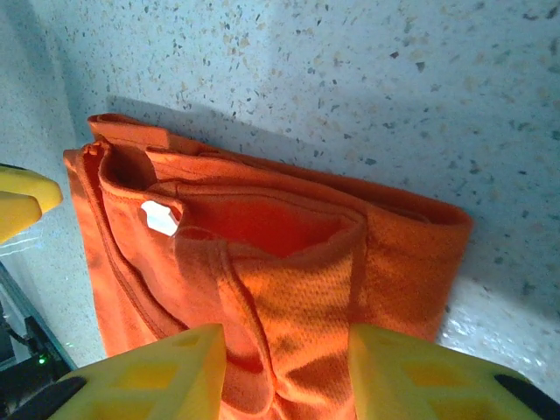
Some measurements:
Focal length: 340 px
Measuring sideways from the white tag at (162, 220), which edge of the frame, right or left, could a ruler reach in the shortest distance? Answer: left
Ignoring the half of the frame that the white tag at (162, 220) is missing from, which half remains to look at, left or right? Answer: left
